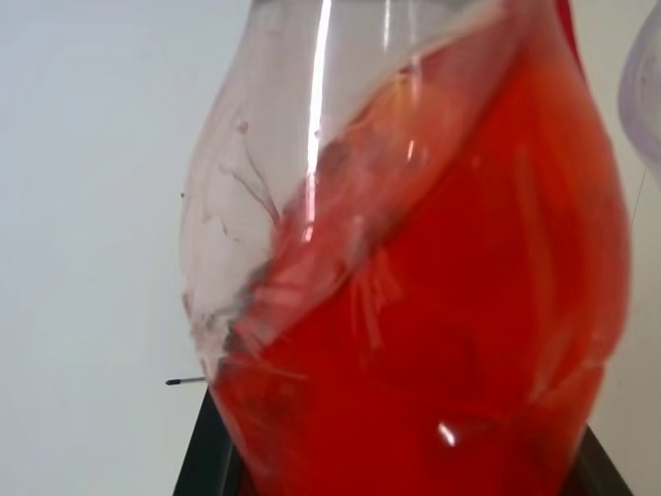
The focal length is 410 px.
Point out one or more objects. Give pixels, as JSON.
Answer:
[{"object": "red drink", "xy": [433, 341]}]

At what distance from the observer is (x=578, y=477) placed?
7.0 centimetres

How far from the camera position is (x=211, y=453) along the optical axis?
0.063 meters
